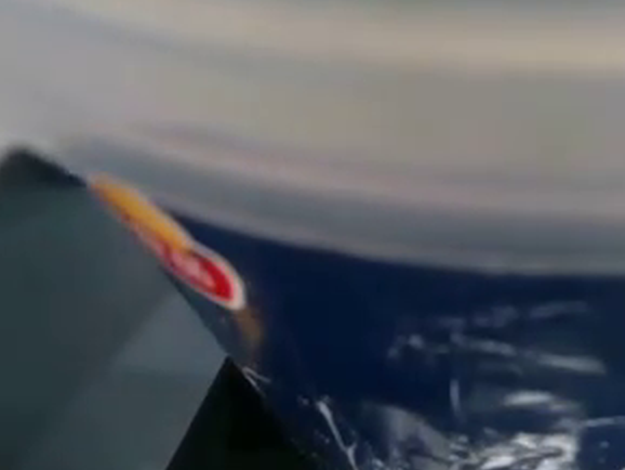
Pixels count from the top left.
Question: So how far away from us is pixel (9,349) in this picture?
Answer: About 33.1 cm.

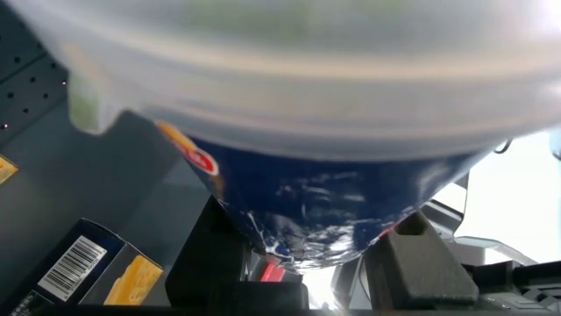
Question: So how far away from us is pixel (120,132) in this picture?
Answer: About 32.6 cm.

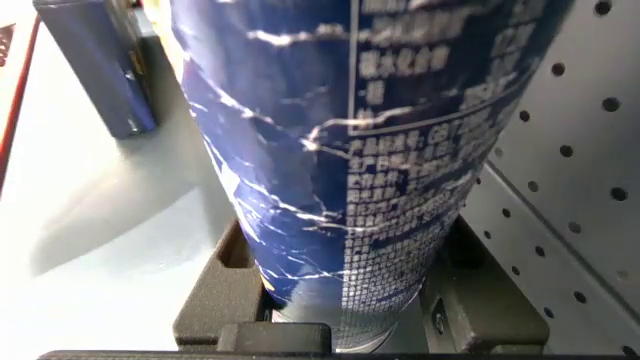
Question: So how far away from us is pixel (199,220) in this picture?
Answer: About 23.3 cm.

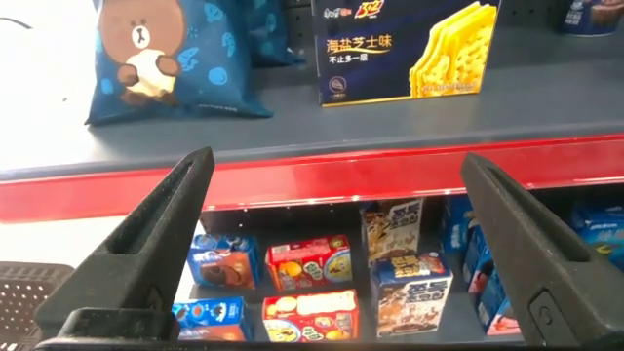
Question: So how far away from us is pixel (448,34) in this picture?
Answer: About 29.3 cm.

